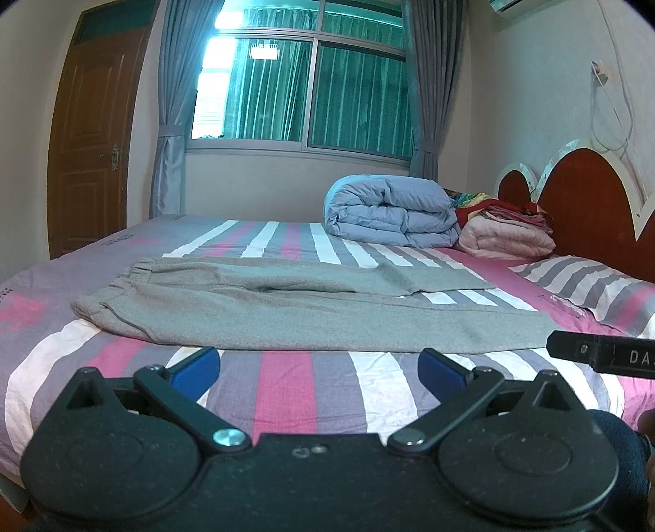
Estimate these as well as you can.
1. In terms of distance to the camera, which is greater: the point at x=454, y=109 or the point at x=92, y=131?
the point at x=454, y=109
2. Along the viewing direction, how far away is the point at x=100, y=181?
1.65 metres
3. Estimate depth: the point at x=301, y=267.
0.72 metres
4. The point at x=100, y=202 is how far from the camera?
1.70 metres
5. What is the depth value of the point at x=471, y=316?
0.53 metres
